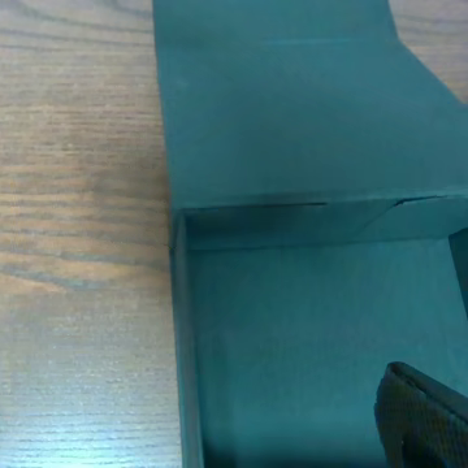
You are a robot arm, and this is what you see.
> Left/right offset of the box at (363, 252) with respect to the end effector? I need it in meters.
0.128 meters to the right.
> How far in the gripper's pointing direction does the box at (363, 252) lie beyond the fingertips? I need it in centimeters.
Around 18.7 centimeters forward.
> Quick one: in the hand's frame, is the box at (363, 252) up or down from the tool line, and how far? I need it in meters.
The gripper should go 0.068 meters down.
